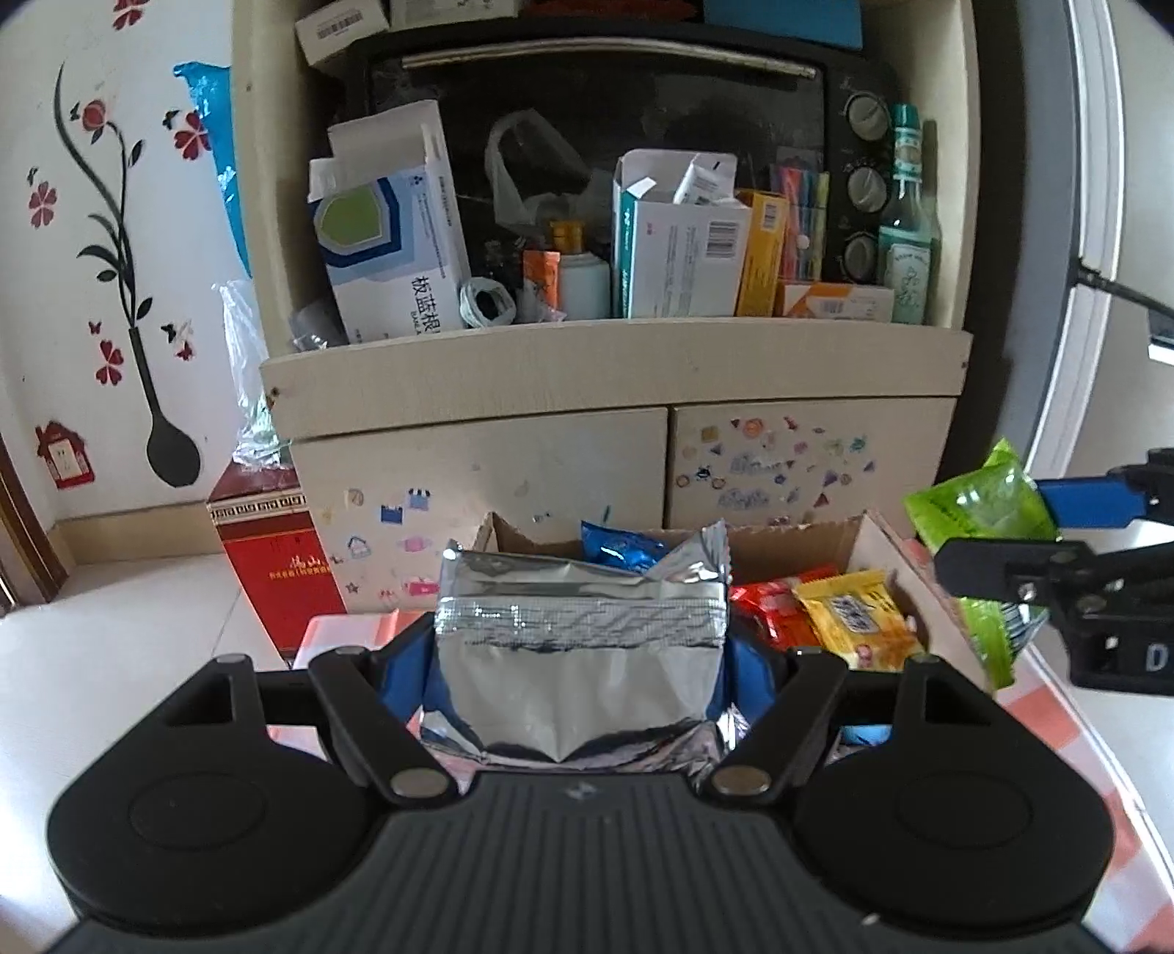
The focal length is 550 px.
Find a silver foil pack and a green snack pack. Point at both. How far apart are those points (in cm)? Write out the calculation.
Silver foil pack: pixel (580, 646), depth ~ 12.4 cm
Green snack pack: pixel (976, 506), depth ~ 14.6 cm
Difference in the image plane ~ 13.3 cm
Depth difference = 14.6 - 12.4 = 2.2 cm
Distance = sqrt(difference in the image plane**2 + depth difference**2) = sqrt(13.3**2 + 2.2**2) = 13.5 cm
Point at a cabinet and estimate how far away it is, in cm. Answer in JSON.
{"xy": [609, 367], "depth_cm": 34.2}
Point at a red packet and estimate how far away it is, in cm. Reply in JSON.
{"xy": [770, 609], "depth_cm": 30.9}
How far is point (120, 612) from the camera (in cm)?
76.1
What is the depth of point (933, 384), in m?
0.38
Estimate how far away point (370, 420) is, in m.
0.34
